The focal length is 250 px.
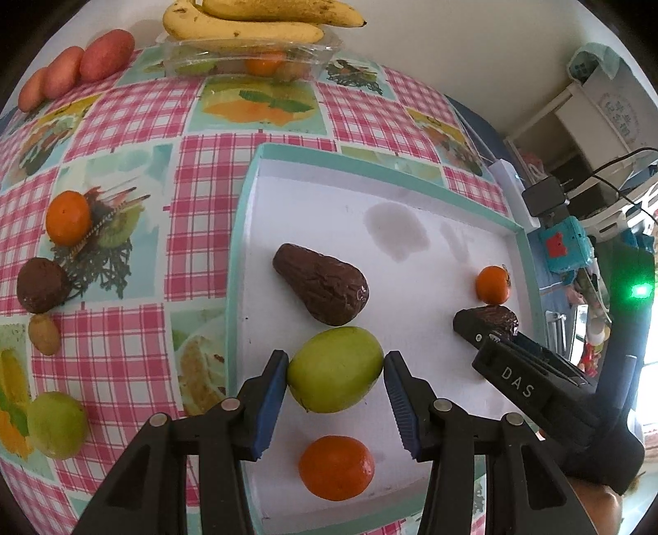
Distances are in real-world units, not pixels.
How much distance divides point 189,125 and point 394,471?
0.958ft

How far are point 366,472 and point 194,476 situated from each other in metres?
0.095

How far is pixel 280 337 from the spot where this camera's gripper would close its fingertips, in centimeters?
3.0

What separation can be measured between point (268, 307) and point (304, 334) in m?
0.025

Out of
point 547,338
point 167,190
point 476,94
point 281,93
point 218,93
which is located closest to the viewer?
point 167,190

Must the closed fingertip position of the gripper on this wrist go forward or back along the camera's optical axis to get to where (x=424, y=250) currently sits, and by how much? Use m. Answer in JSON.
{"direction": "forward", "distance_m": 0.058}

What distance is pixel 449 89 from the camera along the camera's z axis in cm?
33.1

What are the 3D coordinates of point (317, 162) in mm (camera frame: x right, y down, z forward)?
(-10, -83, 150)

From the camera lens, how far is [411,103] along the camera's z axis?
271 mm

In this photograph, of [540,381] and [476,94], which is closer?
[540,381]

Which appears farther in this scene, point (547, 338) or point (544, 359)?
point (547, 338)

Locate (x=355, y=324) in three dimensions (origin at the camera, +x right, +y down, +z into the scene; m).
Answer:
(0.013, 0.021, 0.152)

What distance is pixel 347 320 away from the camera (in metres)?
0.129

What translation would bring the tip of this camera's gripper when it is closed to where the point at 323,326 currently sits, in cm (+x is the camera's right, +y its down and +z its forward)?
(-0.5, -1.3, 1.4)

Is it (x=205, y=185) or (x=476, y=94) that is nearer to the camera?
(x=205, y=185)

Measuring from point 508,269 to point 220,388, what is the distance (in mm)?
296

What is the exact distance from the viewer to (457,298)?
19.0 cm

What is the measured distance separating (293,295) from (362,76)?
0.317m

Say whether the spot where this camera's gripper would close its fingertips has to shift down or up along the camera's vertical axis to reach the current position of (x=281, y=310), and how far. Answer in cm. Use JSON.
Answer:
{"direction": "up", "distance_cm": 2.3}

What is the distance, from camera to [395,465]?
0.449ft

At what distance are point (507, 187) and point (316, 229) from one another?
1.012ft

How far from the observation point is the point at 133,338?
105 millimetres

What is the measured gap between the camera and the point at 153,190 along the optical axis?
0.126 meters

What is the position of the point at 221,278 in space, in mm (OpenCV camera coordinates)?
(-63, -6, 133)

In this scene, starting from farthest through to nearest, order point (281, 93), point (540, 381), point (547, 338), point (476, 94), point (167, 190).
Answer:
point (476, 94) > point (547, 338) > point (281, 93) > point (167, 190) > point (540, 381)

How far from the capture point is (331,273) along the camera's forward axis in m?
0.124

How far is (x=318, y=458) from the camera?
4.01 inches
